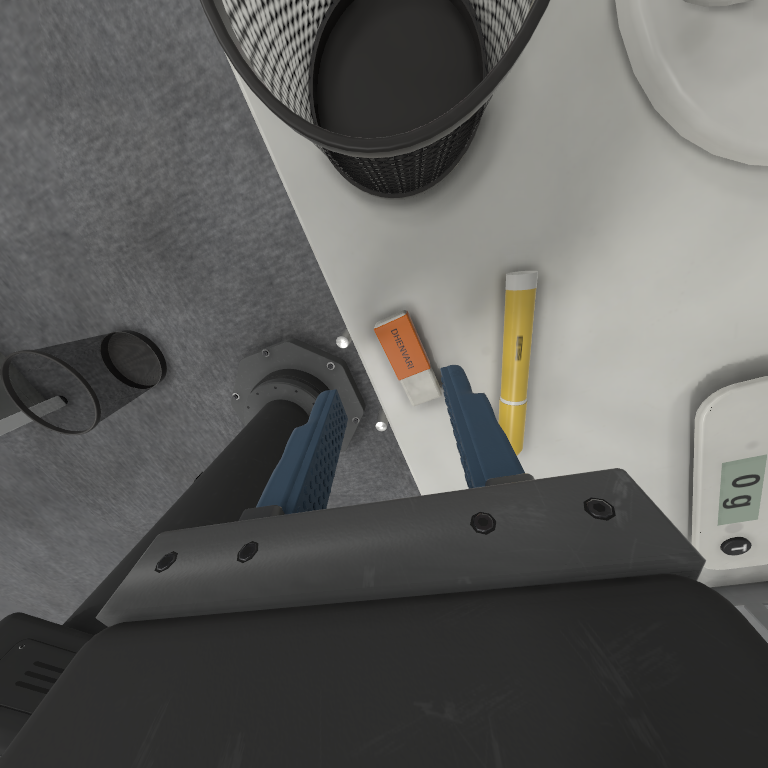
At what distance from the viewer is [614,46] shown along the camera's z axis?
131 mm

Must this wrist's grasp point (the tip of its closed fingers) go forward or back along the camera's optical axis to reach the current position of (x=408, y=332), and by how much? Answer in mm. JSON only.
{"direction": "forward", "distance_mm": 28}

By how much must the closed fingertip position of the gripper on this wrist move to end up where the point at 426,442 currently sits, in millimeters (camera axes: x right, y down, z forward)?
(29, 40, 76)

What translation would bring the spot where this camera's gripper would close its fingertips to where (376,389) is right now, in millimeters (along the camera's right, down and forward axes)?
(-9, -1, 60)

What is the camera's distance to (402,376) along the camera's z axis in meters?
0.20

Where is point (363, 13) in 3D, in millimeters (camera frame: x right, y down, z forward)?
(-9, -164, 132)

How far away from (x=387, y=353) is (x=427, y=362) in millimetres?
26

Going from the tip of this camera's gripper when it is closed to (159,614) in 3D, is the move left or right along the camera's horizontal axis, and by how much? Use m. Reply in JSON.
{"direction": "left", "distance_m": 0.048}

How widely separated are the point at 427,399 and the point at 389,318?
60 millimetres

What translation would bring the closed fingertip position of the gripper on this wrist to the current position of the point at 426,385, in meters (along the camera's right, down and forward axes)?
(0.024, -0.004, 0.042)

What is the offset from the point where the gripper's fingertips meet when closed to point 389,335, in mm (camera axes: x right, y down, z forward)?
(-1, -35, 30)

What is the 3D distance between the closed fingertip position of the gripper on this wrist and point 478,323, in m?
0.08

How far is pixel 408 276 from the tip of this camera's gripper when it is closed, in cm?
7.6

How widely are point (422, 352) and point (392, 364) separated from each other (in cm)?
2.1

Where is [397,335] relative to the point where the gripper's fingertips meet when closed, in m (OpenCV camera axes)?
(0.004, -0.035, 0.029)

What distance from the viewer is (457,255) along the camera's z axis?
172 mm

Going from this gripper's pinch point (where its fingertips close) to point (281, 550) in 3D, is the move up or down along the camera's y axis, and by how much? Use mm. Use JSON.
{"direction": "down", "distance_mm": 30}

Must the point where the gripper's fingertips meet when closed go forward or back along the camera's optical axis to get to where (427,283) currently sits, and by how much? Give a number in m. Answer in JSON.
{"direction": "forward", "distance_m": 0.026}

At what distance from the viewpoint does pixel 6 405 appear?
1087 millimetres

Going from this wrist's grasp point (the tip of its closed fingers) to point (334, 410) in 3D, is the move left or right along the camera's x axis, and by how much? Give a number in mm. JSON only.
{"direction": "left", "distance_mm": 28}
